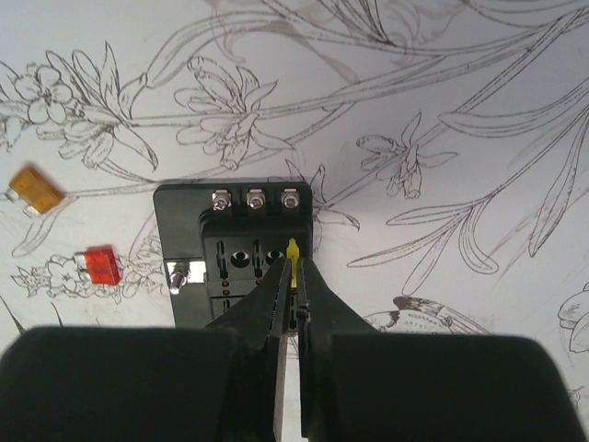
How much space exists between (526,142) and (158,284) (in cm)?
19.0

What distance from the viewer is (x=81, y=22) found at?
0.437 ft

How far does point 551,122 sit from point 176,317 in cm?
20.0

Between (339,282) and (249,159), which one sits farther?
(339,282)

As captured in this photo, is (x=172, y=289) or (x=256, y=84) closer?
(x=256, y=84)

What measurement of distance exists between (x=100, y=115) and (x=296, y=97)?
81 millimetres

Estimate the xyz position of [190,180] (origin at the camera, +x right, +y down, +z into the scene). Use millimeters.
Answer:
(-48, -19, 162)

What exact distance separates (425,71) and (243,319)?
0.413 feet

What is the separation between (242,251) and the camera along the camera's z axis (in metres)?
0.159

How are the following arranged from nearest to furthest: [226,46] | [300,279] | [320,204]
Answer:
[300,279], [226,46], [320,204]

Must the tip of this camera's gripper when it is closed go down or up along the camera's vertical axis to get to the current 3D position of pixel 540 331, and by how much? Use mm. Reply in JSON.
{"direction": "down", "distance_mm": 48}

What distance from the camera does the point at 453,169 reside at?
6.61 inches

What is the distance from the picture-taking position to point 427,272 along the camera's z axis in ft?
0.628

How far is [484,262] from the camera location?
191 millimetres

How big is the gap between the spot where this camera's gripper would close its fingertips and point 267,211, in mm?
29

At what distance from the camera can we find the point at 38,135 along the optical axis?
14.9 cm

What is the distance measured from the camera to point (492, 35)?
14.5 cm

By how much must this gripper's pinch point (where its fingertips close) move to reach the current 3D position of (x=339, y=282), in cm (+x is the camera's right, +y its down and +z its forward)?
(2.8, 1.3, 4.2)

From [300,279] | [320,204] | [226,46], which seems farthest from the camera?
[320,204]

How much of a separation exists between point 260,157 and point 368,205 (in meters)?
0.056

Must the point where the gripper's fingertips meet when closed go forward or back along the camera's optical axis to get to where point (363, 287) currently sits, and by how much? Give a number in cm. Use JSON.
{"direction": "forward", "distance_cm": 4.4}

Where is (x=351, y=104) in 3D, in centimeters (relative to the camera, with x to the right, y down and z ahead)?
(2.3, -5.0, 15.2)

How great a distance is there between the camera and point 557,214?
18.2cm

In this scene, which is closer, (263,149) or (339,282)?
(263,149)

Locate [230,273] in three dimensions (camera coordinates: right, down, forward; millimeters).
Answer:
(-30, 22, 162)

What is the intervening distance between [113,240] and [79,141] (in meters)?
0.048

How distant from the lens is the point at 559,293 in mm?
204
